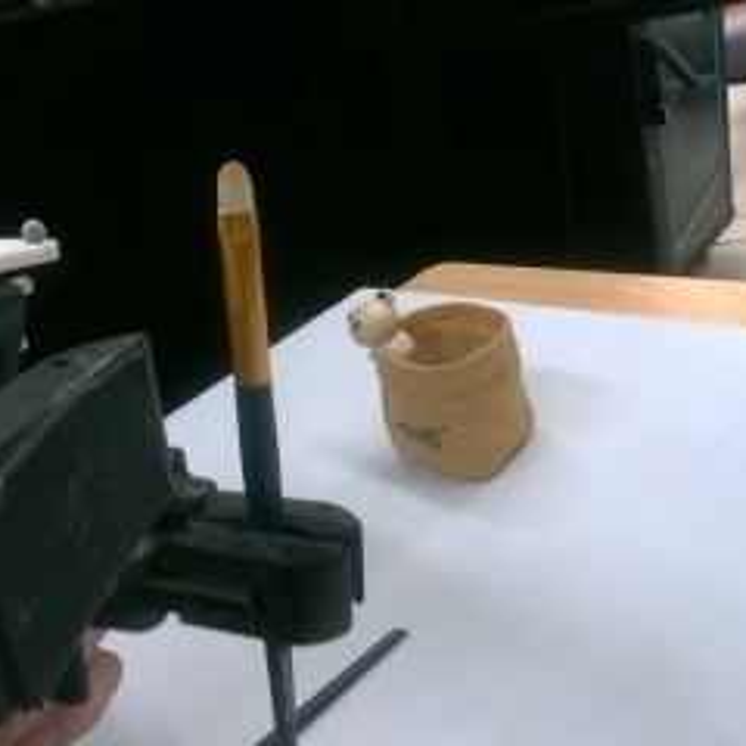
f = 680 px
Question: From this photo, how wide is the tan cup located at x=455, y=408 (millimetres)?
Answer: It measures about 78 mm.

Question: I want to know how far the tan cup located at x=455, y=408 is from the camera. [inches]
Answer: Around 13.6 in.

